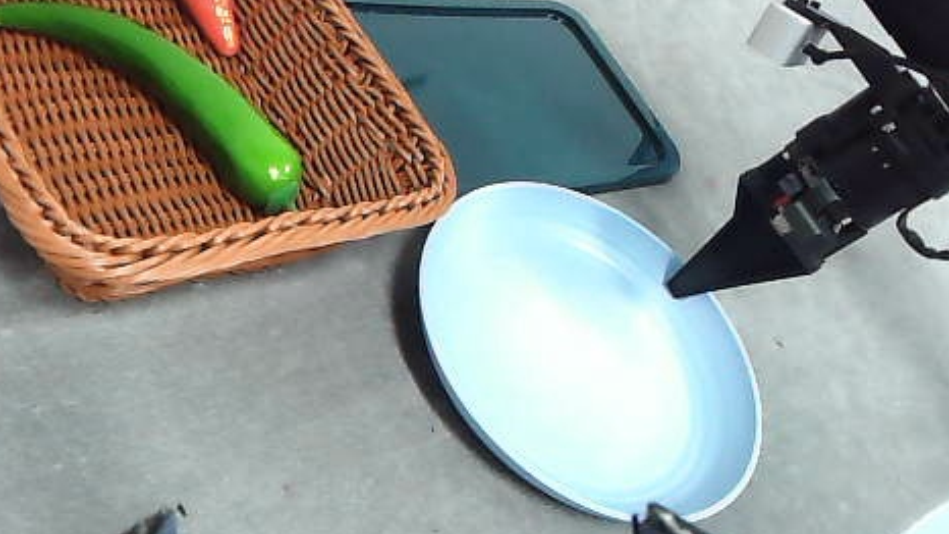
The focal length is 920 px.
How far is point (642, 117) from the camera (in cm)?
63.3
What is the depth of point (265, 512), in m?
0.355
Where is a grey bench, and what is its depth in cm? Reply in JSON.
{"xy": [51, 453], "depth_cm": 33.0}
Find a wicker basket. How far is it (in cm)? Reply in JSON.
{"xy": [337, 219], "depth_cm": 36.8}
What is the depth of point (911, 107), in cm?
39.0
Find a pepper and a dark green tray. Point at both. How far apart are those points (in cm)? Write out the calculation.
Pepper: pixel (161, 78), depth ≈ 40.6 cm
Dark green tray: pixel (508, 76), depth ≈ 59.2 cm
Offset in the image plane ≈ 18.0 cm
Depth offset = 59.2 - 40.6 = 18.6 cm
Straight-line distance = sqrt(offset in the image plane^2 + depth offset^2) = sqrt(18.0^2 + 18.6^2) = 25.9 cm
